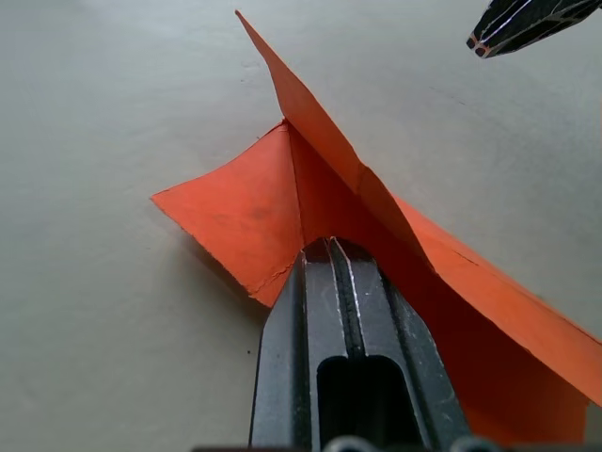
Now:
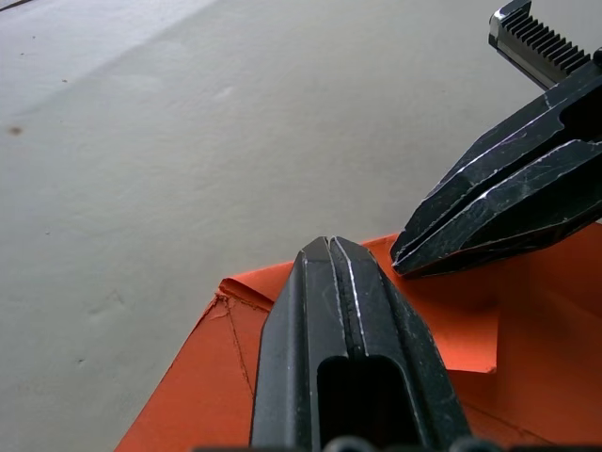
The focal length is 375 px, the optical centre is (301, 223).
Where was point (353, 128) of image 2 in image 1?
[387, 32]
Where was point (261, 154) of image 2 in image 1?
[331, 31]
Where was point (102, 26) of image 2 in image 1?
out of view
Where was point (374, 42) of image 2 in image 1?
out of view
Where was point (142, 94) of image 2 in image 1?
out of view
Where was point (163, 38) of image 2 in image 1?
out of view
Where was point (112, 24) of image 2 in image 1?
out of view
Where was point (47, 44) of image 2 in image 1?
out of view
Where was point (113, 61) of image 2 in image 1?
out of view
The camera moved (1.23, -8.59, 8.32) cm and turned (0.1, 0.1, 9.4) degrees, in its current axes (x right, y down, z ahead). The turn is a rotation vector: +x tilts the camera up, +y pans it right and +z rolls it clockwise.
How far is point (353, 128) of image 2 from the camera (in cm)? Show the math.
In image 1: (387, 32)
Lens distortion: small
Without the rotation = (387, 32) rotated by (-0.1, -0.1, -9.4) degrees = (354, 21)
Parallax in y = 21 - 128 = -107 px
Pixels from centre = 21 - 223 = -202 px
Depth = (focal length · move down - pixels from centre · move ahead) / parallax = (375 · (-8.59) - (-202) · 8.32) / (-107) = (-3221.25 - (-1680.64)) / (-107) = -1540.61 / (-107) = 14.4 cm
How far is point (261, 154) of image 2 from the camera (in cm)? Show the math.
In image 1: (331, 31)
Lens distortion: small
Without the rotation = (331, 31) rotated by (-0.1, -0.1, -9.4) degrees = (299, 30)
Parallax in y = 30 - 154 = -124 px
Pixels from centre = 30 - 223 = -193 px
Depth = (focal length · move down - pixels from centre · move ahead) / parallax = (375 · (-8.59) - (-193) · 8.32) / (-124) = (-3221.25 - (-1605.76)) / (-124) = -1615.49 / (-124) = 13.0 cm
